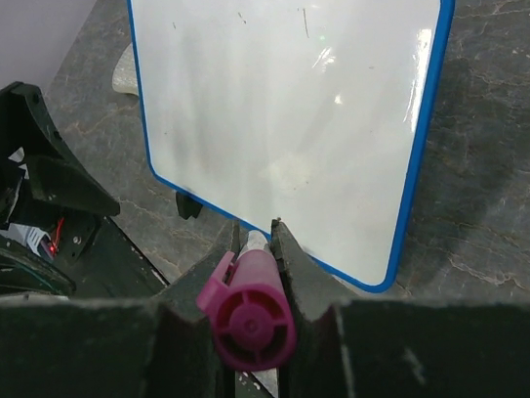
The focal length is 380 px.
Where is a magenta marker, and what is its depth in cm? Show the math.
Position in the image: (242, 299)
Opposite edges: (208, 315), (283, 293)
Span in the image = √((283 - 208)² + (315 - 293)²) = 78 px
Actual span ≈ 1.5 cm
Depth = focal length · actual span / span in the image = 380 · 1.5 / 78 = 7.3 cm
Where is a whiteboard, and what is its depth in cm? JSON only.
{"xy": [288, 79], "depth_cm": 26.2}
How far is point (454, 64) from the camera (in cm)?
31.7
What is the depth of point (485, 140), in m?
0.289
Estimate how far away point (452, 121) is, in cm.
30.6
